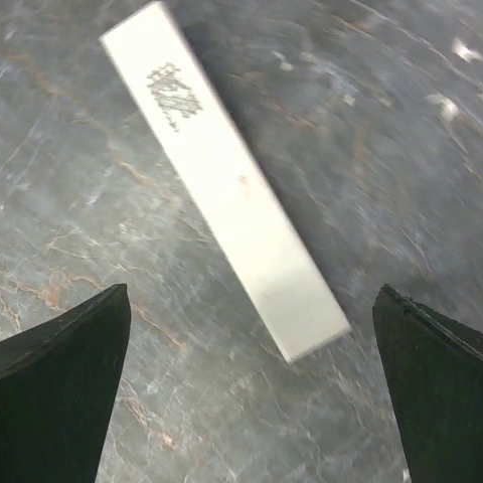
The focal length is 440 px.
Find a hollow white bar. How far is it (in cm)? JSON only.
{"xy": [188, 120], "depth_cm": 17.2}
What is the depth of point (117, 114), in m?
0.200
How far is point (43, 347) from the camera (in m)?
0.089
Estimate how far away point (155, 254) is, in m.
0.200
